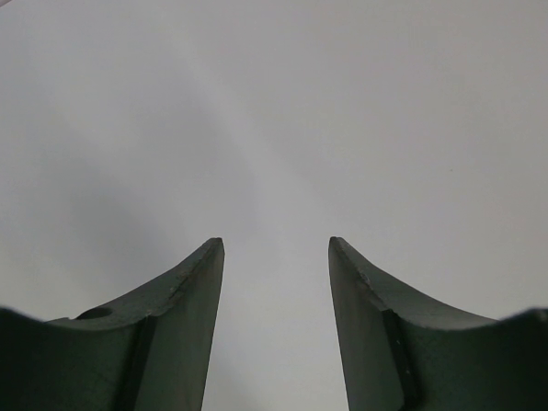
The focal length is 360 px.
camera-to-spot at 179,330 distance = 8.7 cm
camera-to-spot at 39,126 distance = 31.8 cm
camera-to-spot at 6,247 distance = 31.8 cm
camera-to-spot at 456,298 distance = 33.4 cm
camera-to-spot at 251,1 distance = 32.4 cm
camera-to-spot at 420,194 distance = 33.2 cm
